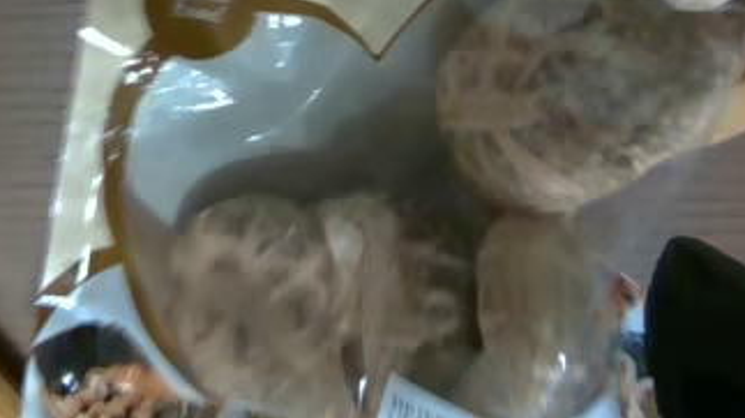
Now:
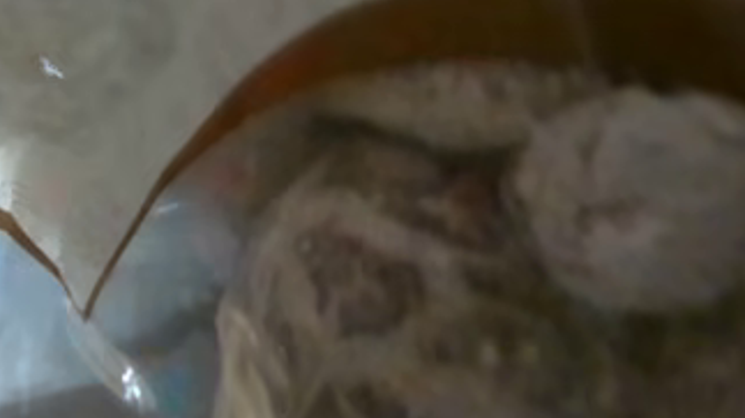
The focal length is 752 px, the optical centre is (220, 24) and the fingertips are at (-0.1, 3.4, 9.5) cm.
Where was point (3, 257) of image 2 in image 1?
[310, 35]
